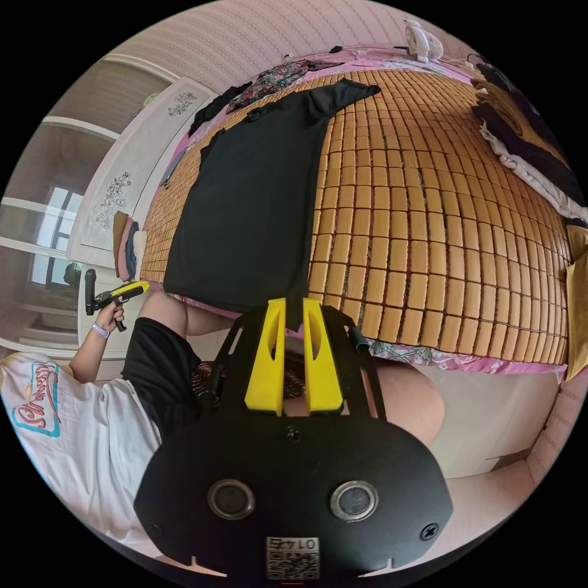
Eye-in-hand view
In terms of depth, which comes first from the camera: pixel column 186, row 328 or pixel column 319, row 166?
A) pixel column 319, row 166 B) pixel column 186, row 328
A
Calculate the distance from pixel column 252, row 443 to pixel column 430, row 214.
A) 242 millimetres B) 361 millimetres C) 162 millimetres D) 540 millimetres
A
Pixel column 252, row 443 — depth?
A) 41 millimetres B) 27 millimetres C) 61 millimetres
A
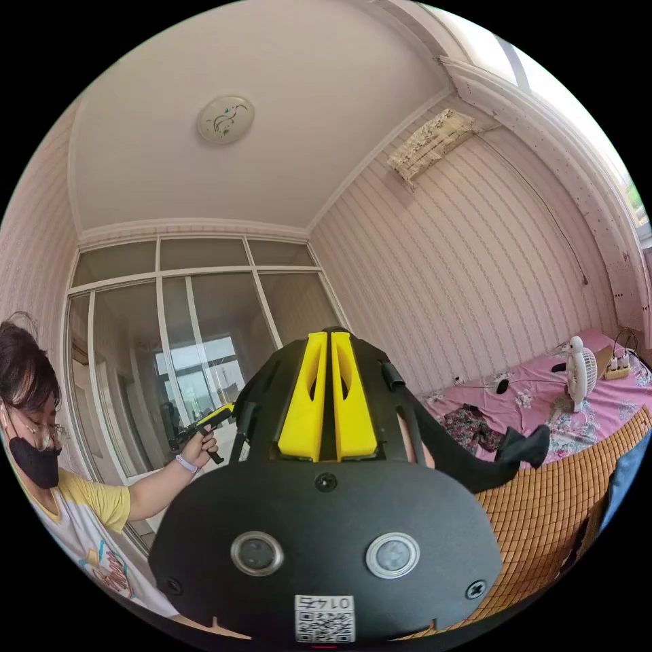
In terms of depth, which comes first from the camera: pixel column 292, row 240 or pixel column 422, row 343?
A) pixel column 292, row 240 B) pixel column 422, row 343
B
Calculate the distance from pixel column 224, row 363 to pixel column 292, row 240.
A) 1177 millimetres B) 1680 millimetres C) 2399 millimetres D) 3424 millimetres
B
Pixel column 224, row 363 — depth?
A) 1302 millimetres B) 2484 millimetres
A
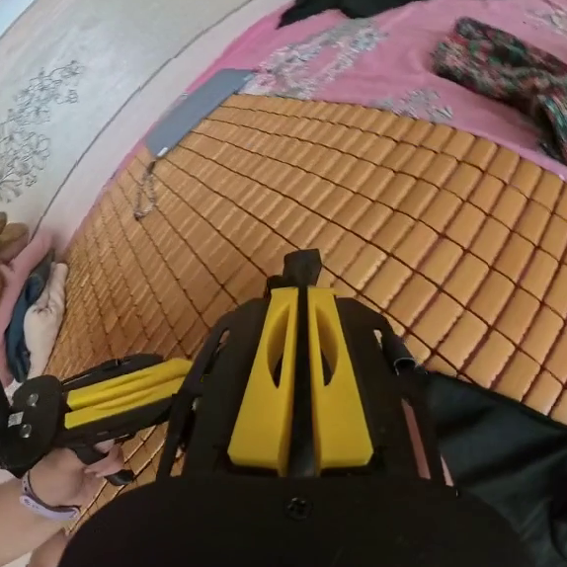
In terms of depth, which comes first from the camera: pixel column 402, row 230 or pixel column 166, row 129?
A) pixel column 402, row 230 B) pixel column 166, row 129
A
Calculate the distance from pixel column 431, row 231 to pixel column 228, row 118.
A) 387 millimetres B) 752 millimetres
A
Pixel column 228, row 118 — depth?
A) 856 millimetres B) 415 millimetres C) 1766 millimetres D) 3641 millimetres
B
